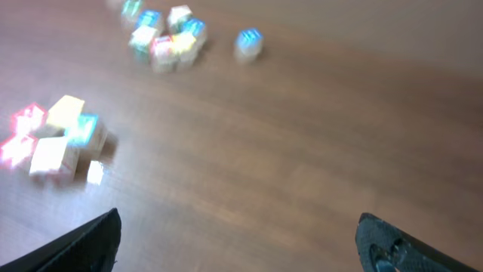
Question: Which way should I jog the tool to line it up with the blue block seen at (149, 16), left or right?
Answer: Left, I think.

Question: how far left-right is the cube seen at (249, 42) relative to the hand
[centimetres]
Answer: Around 1.4 cm to the right.

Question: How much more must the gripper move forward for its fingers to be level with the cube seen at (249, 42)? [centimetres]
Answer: That'd be 34.6 cm.

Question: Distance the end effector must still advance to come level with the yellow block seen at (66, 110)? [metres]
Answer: Around 0.191 m forward.

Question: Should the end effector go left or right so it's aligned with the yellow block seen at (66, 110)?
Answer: Confirmed: left.

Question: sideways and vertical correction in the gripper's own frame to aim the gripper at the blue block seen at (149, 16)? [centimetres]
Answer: Shift 15.3 cm to the left and 8.4 cm up.

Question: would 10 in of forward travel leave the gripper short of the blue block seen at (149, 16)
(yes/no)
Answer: yes

